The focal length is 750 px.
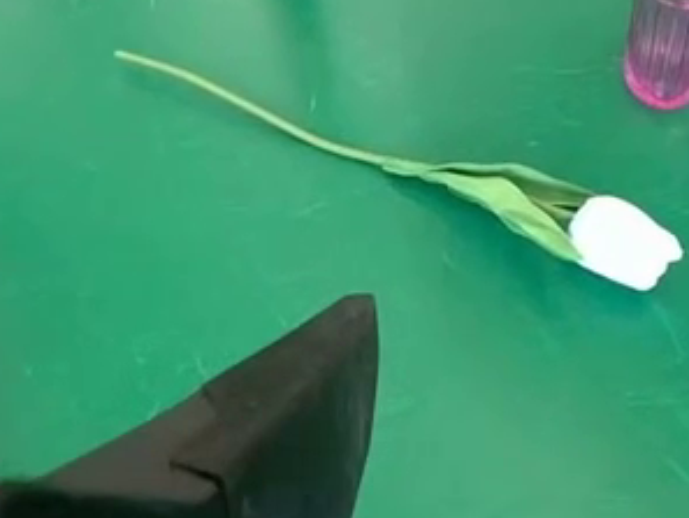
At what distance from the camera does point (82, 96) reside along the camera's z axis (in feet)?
1.522

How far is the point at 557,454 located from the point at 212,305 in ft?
0.544

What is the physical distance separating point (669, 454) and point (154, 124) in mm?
316

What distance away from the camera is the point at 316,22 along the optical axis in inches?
18.77

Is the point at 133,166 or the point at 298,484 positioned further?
the point at 133,166

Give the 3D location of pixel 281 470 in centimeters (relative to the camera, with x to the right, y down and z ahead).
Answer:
(-0.5, 1.8, 6.9)

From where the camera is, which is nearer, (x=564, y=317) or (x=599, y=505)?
(x=599, y=505)

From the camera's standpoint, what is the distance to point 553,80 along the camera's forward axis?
0.413 meters

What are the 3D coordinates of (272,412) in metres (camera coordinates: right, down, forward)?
(-0.006, 0.014, 0.072)

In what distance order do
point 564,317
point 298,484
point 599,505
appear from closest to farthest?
point 298,484
point 599,505
point 564,317

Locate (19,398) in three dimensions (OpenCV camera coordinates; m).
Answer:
(-0.131, 0.056, 0.345)

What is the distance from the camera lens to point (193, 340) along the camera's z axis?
34.7 cm

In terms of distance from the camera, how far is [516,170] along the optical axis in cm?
35.4

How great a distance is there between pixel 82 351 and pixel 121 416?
0.132ft

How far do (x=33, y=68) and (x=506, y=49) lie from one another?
11.23 inches

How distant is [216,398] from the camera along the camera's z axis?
2.98 inches

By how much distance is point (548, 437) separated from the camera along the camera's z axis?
292 millimetres

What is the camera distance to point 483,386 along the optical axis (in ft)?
1.015

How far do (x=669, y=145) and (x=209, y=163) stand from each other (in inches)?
9.53

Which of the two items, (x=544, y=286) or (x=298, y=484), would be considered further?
(x=544, y=286)

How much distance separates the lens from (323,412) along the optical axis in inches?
3.12

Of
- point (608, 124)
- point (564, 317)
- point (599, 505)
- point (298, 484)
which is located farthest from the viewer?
point (608, 124)

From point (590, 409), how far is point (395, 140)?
17.9 cm
